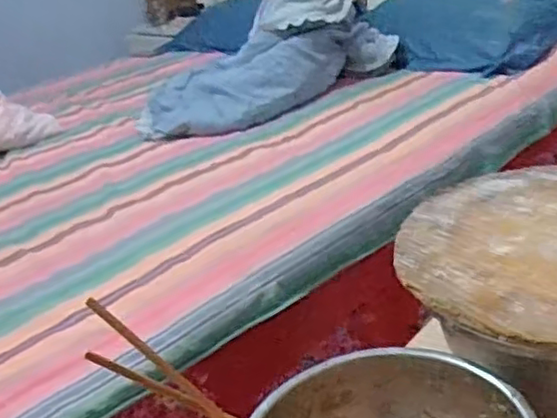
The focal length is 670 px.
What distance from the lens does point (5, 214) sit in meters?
1.34

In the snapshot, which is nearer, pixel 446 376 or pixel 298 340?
pixel 446 376

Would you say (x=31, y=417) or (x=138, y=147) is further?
(x=138, y=147)

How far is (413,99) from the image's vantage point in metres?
1.65

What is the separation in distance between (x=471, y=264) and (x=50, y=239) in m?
0.82

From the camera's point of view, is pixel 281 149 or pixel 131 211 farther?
pixel 281 149

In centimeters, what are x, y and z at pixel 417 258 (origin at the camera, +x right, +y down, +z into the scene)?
(13.7, 4.8, 64.3)

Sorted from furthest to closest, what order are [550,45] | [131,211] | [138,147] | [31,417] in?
[550,45]
[138,147]
[131,211]
[31,417]

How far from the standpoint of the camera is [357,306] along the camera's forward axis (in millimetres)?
1143

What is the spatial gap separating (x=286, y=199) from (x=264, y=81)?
0.52 meters

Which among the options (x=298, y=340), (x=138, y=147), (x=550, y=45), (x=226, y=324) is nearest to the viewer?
(x=226, y=324)

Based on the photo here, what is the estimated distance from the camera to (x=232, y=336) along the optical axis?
0.98m

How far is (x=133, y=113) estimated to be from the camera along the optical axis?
6.071ft

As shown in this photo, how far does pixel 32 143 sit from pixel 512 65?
1.24 meters

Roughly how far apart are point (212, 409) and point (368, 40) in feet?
5.01

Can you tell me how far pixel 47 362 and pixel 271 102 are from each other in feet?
3.02

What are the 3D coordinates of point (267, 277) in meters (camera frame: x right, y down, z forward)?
(-0.014, 0.103, 1.012)

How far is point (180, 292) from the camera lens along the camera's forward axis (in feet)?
3.51

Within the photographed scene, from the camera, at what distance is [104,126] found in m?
1.78

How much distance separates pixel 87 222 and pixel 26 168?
0.47 m

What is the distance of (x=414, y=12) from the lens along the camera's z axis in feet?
6.19

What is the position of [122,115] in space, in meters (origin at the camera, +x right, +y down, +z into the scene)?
(-0.410, -0.250, 1.853)

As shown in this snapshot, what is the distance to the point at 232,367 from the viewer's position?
1.00m
